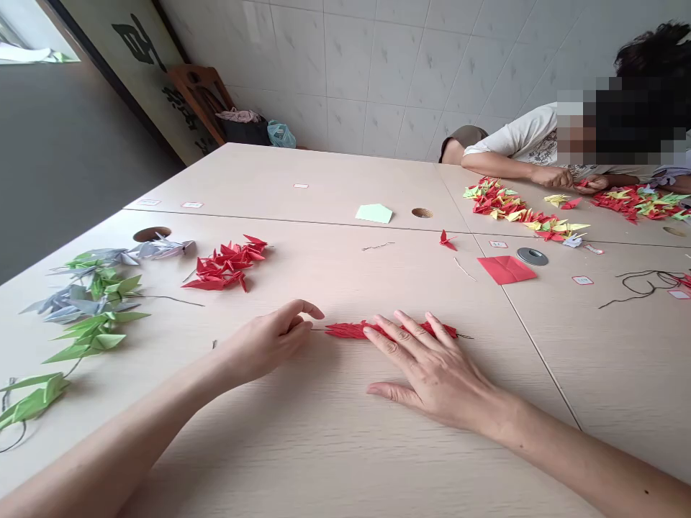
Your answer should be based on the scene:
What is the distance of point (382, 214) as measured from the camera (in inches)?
20.02

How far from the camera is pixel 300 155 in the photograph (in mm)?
801

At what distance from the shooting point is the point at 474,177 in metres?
0.745

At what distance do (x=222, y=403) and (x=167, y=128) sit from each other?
1682mm

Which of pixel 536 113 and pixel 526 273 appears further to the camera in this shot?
pixel 536 113

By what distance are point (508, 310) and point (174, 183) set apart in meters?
0.798

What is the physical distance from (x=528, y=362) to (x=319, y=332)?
0.915 feet

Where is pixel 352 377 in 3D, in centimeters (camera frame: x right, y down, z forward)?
(0.9, 18.2, 26.1)

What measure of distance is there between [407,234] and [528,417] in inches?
15.22

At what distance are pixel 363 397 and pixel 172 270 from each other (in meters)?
0.373

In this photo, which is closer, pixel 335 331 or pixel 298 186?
pixel 335 331

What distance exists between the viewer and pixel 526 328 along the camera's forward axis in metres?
0.305

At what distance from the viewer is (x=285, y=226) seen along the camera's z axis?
478mm

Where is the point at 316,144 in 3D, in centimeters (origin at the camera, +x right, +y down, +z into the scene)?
(-20.9, -119.0, 182.3)

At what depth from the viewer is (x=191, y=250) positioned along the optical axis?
1.407 ft

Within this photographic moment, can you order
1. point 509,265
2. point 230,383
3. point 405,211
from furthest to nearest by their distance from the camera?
1. point 405,211
2. point 509,265
3. point 230,383

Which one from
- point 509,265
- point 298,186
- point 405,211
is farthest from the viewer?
point 298,186

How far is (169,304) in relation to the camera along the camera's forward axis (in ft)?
1.143

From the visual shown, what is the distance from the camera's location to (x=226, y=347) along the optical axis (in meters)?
0.219

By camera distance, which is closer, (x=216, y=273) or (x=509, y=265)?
(x=216, y=273)

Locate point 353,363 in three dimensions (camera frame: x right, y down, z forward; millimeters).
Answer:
(11, 167, 274)

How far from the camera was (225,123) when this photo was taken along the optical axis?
4.758ft

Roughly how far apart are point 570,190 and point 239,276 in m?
1.028
